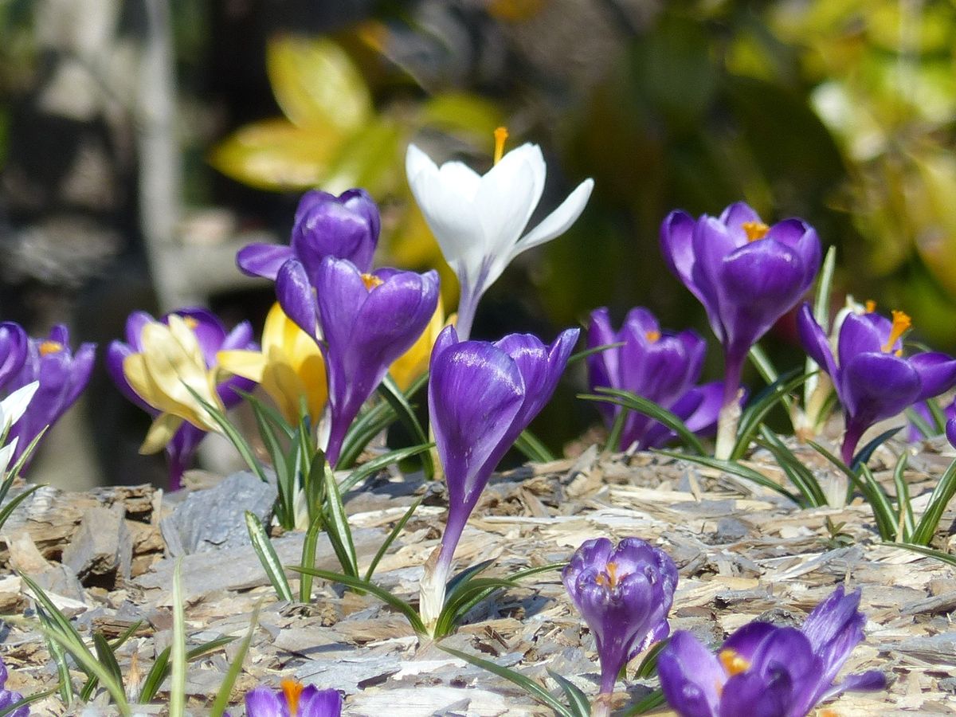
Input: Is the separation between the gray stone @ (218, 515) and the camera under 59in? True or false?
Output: true
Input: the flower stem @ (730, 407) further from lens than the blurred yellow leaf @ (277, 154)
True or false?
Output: false
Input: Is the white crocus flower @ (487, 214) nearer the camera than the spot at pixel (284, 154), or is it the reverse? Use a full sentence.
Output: Out of the white crocus flower @ (487, 214) and the spot at pixel (284, 154), closest to the camera is the white crocus flower @ (487, 214).
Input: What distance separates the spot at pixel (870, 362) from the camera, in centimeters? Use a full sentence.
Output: Along the camera's viewing axis, the spot at pixel (870, 362) is 67cm out.
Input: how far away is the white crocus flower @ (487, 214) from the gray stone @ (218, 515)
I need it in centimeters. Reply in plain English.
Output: Straight-line distance, the gray stone @ (218, 515) to the white crocus flower @ (487, 214): 16cm.
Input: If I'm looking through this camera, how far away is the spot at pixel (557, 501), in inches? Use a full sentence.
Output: From the viewpoint of this photo, the spot at pixel (557, 501) is 29in away.
